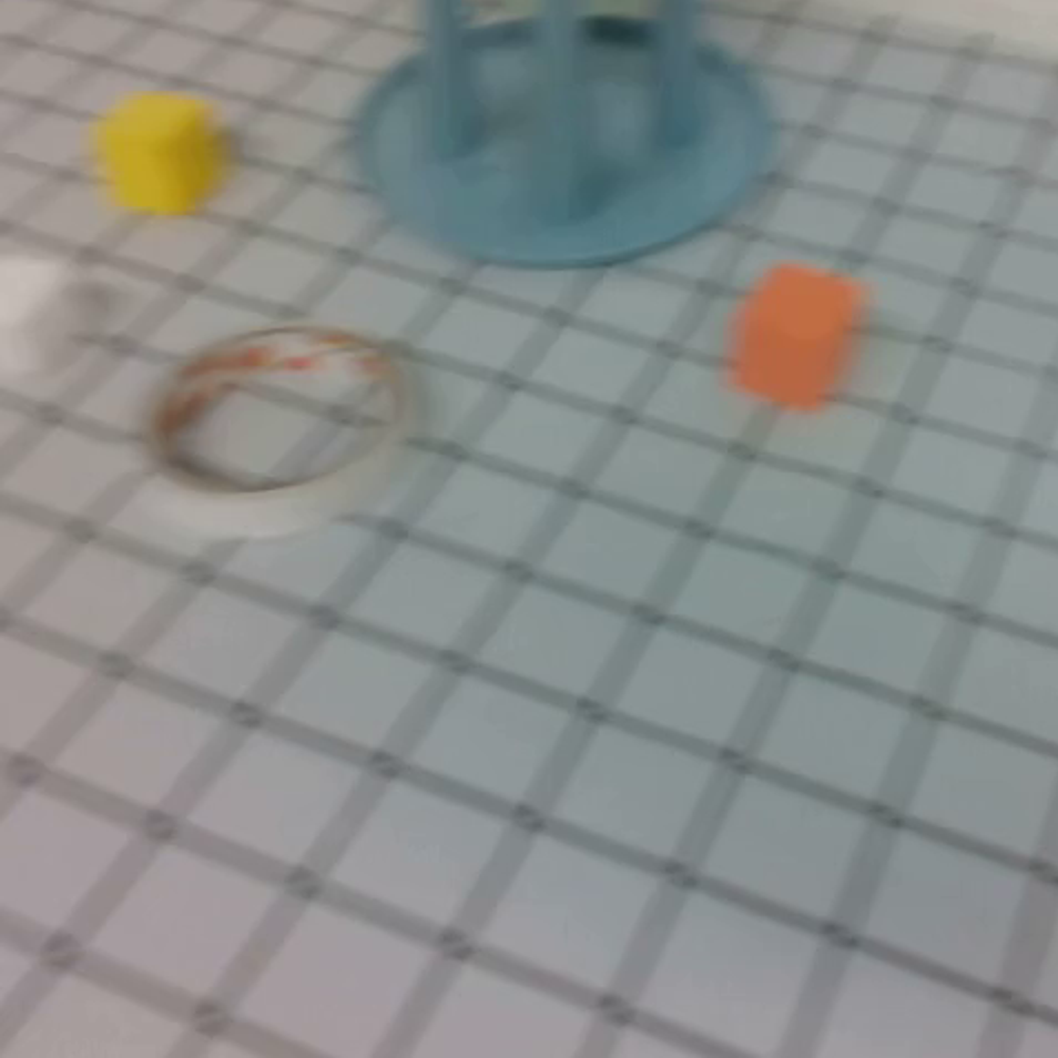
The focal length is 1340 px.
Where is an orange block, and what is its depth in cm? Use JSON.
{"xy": [795, 320], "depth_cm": 47.8}
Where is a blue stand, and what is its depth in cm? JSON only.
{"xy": [560, 138], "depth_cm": 53.9}
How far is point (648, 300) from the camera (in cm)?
53.7
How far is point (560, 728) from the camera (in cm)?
40.7
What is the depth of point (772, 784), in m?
0.395
